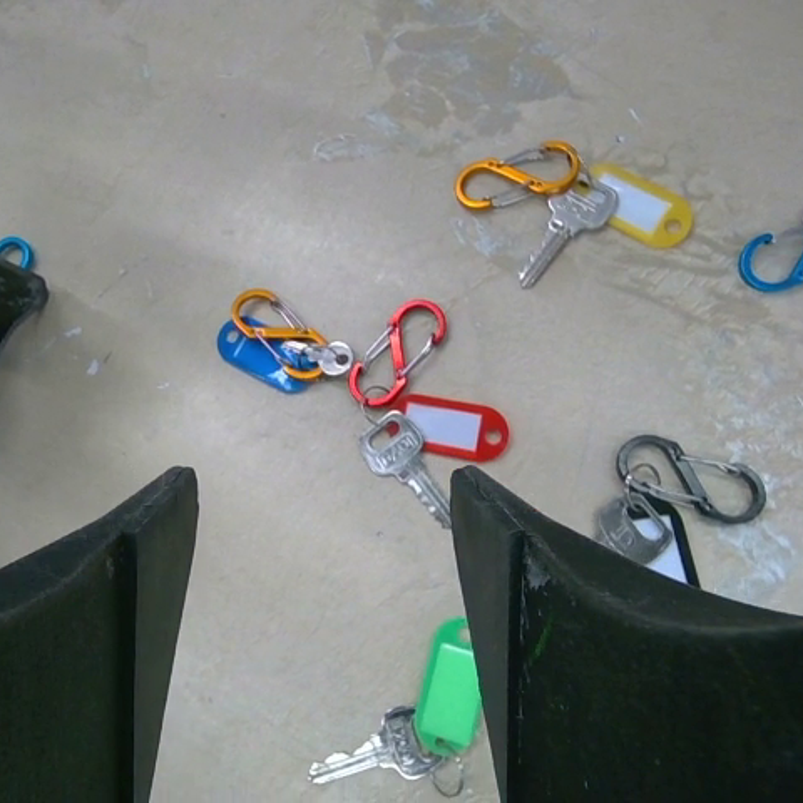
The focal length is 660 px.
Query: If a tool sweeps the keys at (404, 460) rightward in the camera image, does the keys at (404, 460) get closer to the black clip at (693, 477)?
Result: yes
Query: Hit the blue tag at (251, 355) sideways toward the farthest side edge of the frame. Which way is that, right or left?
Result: right
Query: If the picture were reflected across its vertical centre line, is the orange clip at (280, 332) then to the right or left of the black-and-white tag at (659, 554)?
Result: right
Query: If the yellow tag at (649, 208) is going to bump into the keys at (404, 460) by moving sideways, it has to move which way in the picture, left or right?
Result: left
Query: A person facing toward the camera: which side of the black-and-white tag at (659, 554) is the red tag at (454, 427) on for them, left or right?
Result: right
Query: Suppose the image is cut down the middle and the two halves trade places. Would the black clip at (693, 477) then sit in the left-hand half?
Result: yes
